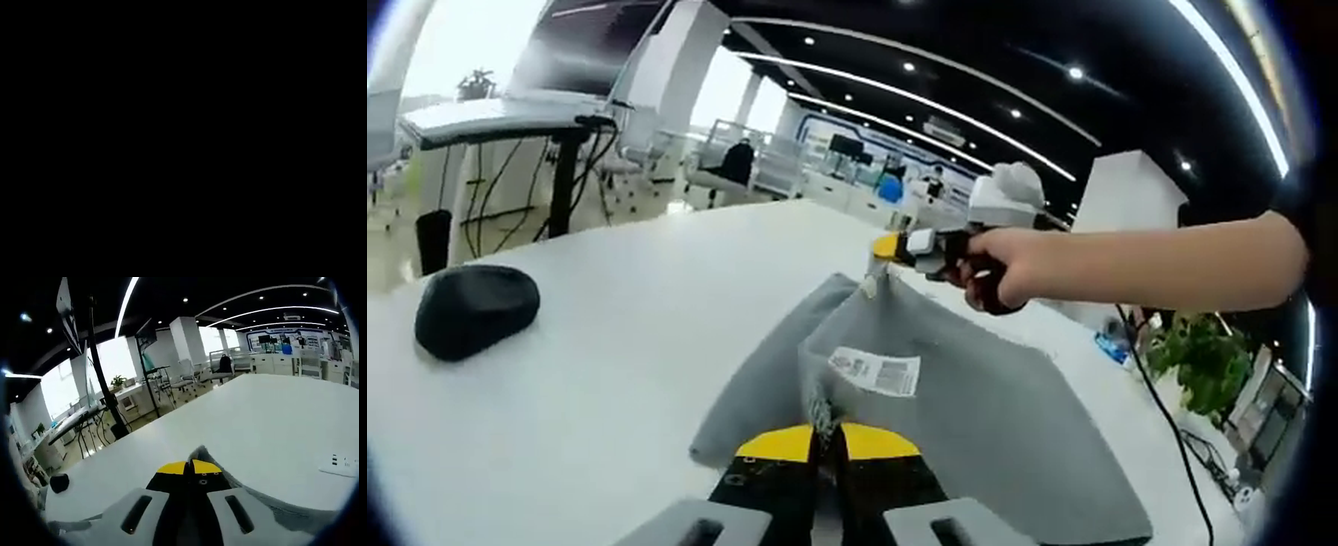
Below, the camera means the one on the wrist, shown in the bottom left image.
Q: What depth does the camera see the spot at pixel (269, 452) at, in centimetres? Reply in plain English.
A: The estimated depth of the spot at pixel (269, 452) from the camera is 15.3 cm.
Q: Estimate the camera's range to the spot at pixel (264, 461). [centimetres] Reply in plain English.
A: The depth of the spot at pixel (264, 461) is 14.3 cm.
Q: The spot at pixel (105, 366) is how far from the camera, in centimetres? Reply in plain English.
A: The camera is separated from the spot at pixel (105, 366) by 335.9 cm.
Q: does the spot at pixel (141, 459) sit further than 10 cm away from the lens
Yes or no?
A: yes
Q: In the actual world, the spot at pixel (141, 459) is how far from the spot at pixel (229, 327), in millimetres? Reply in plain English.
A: The distance from the spot at pixel (141, 459) to the spot at pixel (229, 327) is 7000 mm.
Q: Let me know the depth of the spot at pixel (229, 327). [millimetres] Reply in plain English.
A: The spot at pixel (229, 327) sits 5057 mm from the camera.
